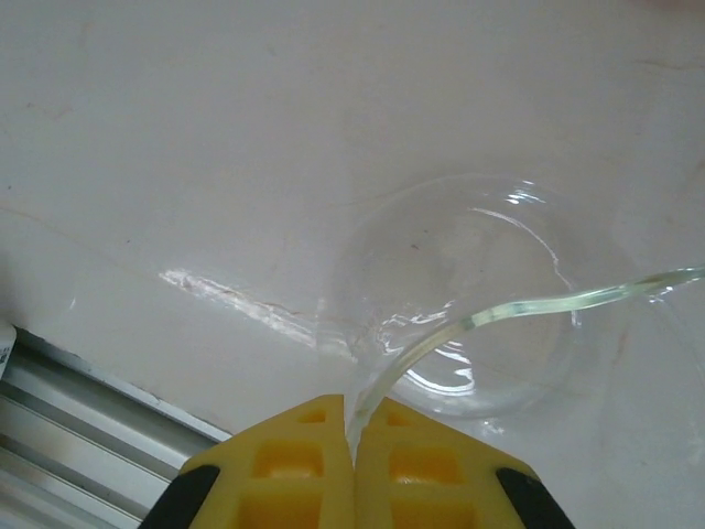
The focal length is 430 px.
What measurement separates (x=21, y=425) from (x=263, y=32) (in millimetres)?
231

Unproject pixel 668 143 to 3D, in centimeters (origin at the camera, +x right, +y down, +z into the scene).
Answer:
(11.9, -4.5, 16.1)

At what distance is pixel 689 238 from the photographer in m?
0.165

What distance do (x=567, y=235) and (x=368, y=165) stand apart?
84 mm

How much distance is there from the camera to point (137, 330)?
20.5 cm

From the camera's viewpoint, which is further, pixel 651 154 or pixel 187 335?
pixel 187 335

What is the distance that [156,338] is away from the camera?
0.204m

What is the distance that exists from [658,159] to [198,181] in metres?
0.184

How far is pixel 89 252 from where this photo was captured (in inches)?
7.92

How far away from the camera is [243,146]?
0.599 ft

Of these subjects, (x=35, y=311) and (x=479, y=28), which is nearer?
(x=479, y=28)

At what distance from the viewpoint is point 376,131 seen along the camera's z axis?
174mm

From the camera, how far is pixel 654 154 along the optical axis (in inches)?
6.37

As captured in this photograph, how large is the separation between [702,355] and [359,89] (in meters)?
0.173

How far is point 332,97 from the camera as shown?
0.572ft

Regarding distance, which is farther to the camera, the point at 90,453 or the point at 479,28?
the point at 90,453

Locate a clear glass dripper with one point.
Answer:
(475,299)

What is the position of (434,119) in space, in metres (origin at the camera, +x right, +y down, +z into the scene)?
(0.033, -0.057, 0.170)
